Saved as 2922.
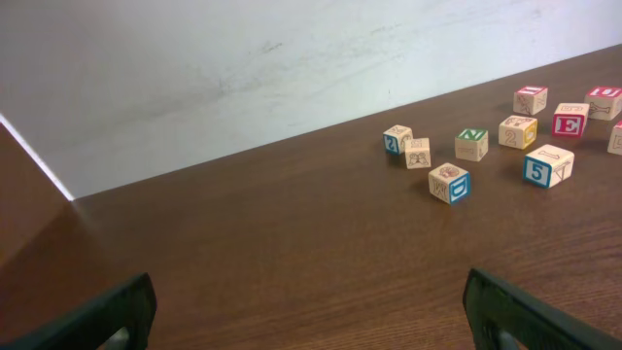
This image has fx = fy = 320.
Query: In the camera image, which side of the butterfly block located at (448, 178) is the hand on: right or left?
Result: left
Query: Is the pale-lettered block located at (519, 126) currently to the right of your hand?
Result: yes
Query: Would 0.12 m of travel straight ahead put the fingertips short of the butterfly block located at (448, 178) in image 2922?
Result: yes
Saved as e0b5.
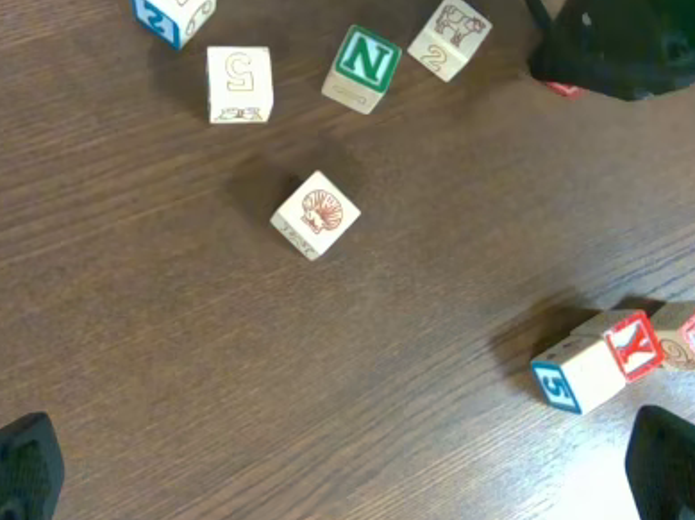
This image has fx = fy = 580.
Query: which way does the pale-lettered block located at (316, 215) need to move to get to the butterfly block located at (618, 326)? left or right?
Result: right
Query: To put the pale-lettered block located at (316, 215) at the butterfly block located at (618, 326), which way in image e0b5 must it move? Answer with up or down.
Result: down
